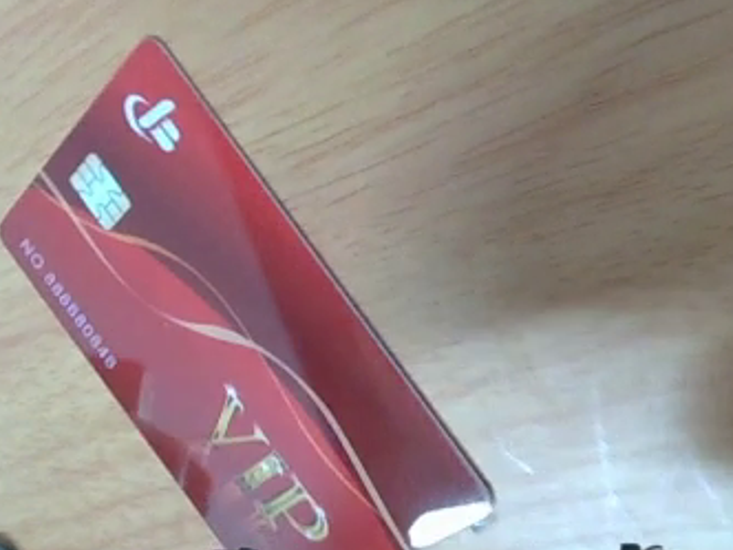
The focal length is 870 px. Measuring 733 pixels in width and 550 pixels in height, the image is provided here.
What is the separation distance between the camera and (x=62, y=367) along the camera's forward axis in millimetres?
161

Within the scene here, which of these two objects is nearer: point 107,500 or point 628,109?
point 628,109

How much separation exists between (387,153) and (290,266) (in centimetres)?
2.4

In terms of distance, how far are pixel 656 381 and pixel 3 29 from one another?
11.4 cm

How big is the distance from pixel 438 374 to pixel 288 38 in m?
0.05

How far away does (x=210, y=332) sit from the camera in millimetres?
140

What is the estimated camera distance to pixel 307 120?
0.12 meters

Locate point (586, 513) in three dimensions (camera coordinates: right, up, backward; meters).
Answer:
(0.030, -0.032, -0.116)

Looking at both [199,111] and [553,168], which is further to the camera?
[199,111]

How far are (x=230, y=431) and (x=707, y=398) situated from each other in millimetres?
77

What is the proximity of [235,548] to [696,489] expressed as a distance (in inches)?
3.23

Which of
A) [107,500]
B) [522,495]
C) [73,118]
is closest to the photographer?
[522,495]

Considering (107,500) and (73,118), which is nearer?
(73,118)

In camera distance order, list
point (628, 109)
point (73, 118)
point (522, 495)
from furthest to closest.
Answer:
1. point (73, 118)
2. point (522, 495)
3. point (628, 109)

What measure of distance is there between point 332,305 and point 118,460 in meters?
0.06

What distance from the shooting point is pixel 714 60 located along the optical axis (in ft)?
0.30

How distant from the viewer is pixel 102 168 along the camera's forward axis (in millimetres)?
141

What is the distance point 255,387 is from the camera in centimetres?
13.9

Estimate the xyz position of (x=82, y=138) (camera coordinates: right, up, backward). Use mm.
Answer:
(-45, 22, -141)

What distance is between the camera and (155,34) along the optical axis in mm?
128

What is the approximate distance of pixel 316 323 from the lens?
129 mm

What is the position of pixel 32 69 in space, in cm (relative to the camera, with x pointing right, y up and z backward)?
(-5.3, 3.3, -14.3)

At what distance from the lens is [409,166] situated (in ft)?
0.37
